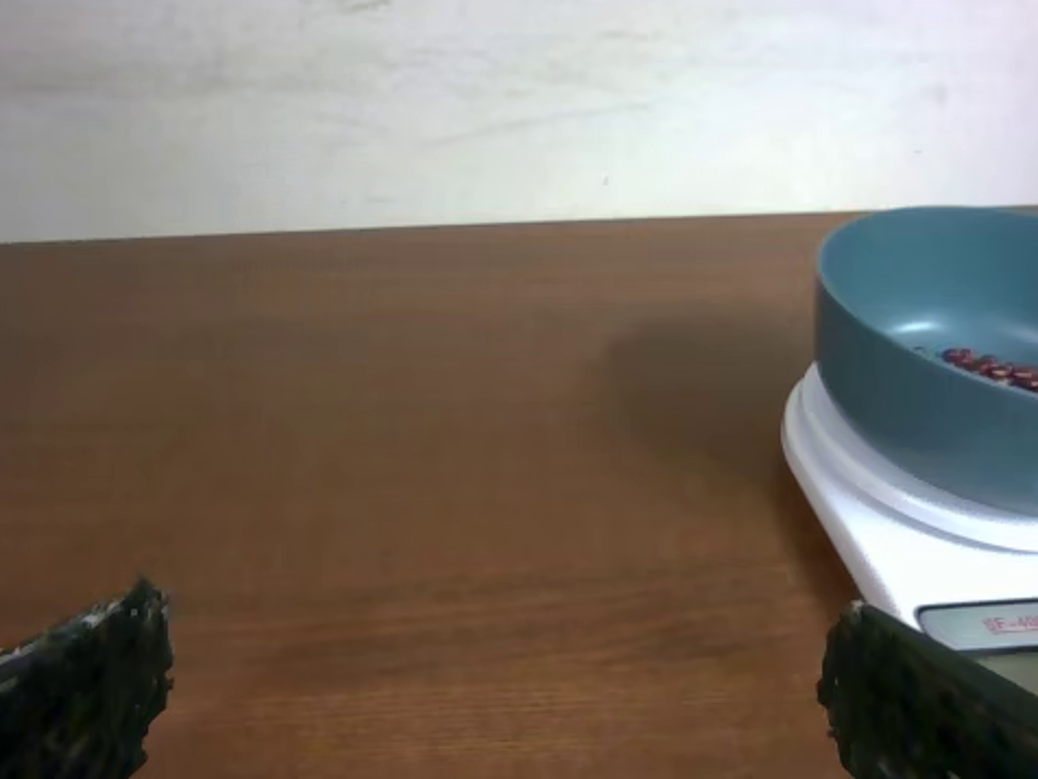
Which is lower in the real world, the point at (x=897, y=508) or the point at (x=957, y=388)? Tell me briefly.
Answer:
The one that's lower is the point at (x=897, y=508).
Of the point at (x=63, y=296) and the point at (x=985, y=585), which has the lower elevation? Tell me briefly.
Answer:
The one that's lower is the point at (x=63, y=296).
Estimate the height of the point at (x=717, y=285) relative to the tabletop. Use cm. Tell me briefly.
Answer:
Relative to the tabletop, the height of the point at (x=717, y=285) is 0.0 centimetres.
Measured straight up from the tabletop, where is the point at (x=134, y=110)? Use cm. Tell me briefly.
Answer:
The point at (x=134, y=110) is 10.1 centimetres above the tabletop.
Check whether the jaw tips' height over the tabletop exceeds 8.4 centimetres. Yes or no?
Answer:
Yes.
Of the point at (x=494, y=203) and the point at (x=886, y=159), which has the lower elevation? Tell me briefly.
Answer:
The one that's lower is the point at (x=494, y=203).
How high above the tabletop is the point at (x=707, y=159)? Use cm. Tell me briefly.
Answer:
Relative to the tabletop, the height of the point at (x=707, y=159) is 4.8 centimetres.
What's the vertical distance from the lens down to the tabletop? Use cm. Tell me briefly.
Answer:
The camera is 23.4 centimetres above the tabletop.
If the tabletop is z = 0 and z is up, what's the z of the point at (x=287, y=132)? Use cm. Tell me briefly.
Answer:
Relative to the tabletop, the height of the point at (x=287, y=132) is 8.1 centimetres.
